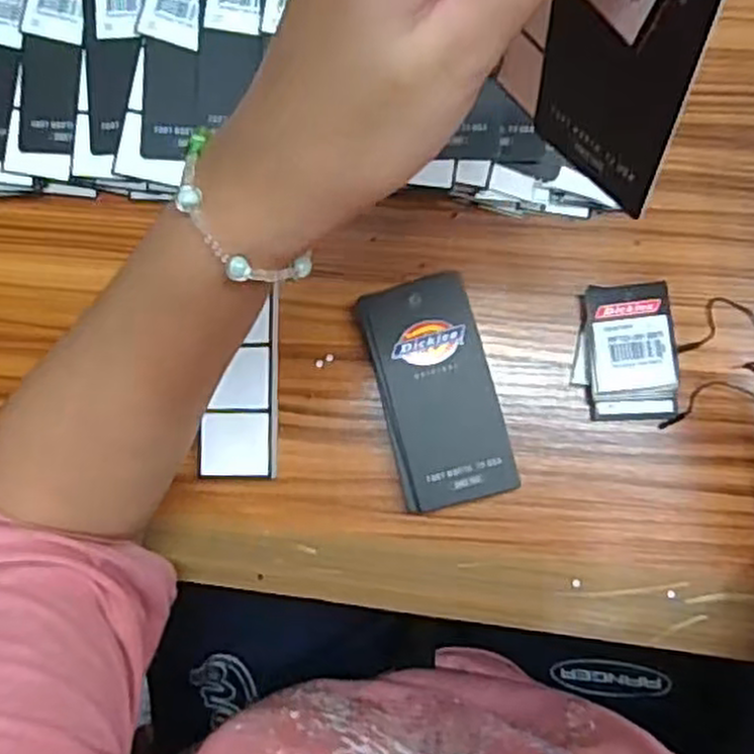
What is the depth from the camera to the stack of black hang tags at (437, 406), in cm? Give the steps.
Edge pixels: (406, 281), (467, 502)
Physical span across the line of sight ≈ 11.3 cm
Apparent span = √((467 - 406)² + (502 - 281)²) = 229 px
Focal length ≈ 770 px
Depth = focal length · physical span / apparent span = 770 · 11.3 / 229 = 38.0 cm
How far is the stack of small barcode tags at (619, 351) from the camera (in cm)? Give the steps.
Edge pixels: (625, 284), (625, 420)
Physical span across the line of sight ≈ 6.5 cm
Apparent span = 420 - 284 = 136 px
Depth = focal length · physical span / apparent span = 770 · 6.5 / 136 = 36.8 cm
